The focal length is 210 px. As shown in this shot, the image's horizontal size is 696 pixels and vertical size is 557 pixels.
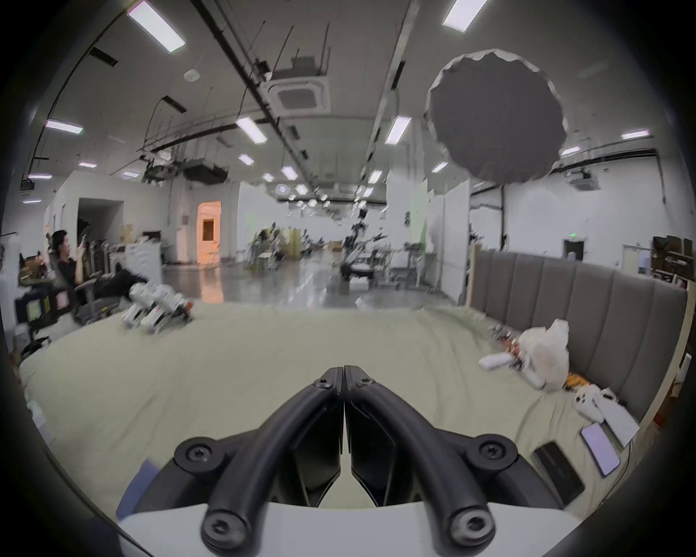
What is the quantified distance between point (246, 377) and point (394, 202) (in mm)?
5979

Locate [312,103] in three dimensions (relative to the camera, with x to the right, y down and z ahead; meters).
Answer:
(-0.601, -2.936, 2.605)

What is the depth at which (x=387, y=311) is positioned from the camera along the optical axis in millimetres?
1011

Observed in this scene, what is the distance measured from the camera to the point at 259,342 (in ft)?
2.097

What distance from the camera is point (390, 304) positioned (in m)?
2.795

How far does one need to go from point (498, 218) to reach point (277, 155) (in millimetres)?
9130

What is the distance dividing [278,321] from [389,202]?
5591 millimetres

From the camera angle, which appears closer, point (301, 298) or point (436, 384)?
point (436, 384)

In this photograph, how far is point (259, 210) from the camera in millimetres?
6727

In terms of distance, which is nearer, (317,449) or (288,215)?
(317,449)

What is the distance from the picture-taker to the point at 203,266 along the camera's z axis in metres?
5.387

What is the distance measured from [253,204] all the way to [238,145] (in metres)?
2.283

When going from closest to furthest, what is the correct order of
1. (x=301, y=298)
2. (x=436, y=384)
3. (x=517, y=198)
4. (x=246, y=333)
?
(x=436, y=384), (x=246, y=333), (x=301, y=298), (x=517, y=198)

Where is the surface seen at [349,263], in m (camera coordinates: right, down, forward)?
(0.037, -0.311, 4.153)

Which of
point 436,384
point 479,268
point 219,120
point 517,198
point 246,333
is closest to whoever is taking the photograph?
point 436,384

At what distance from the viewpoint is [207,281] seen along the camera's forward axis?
12.699ft

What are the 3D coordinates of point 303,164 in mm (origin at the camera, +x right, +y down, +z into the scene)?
(-1725, -4438, 7081)

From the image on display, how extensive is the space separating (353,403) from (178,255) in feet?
26.232

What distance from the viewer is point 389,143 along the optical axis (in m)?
4.280

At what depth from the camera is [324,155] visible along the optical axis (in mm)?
6825

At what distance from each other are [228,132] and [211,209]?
2731mm

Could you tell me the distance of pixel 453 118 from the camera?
80.2cm

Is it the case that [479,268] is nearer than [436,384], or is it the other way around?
[436,384]
